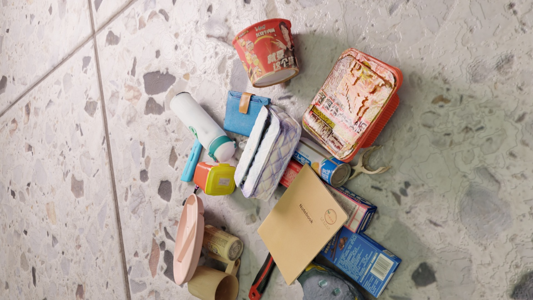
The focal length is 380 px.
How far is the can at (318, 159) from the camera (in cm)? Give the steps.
Edge pixels: (296, 147), (347, 179)
True size parallel to the image plane: about 12.4 cm
Apparent size = sqrt((347 - 296)^2 + (179 - 147)^2) = 60 px
Depth = focal length * true size / apparent size = 380 * 12.4 / 60 = 78.5 cm
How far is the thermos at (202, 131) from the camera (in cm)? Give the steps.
Edge pixels: (173, 96), (230, 158)
True size parallel to the image plane: about 21.8 cm
Apparent size = sqrt((230 - 173)^2 + (158 - 96)^2) = 84 px
Depth = focal length * true size / apparent size = 380 * 21.8 / 84 = 98.6 cm
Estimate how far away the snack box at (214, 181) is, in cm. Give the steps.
Edge pixels: (193, 179), (234, 179)
True size parallel to the image plane: about 10.3 cm
Apparent size = 234 - 193 = 41 px
Depth = focal length * true size / apparent size = 380 * 10.3 / 41 = 95.5 cm
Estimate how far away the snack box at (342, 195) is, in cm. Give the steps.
Edge pixels: (285, 171), (369, 222)
True size parallel to the image plane: about 20.3 cm
Apparent size = sqrt((369 - 285)^2 + (222 - 171)^2) = 98 px
Depth = focal length * true size / apparent size = 380 * 20.3 / 98 = 78.7 cm
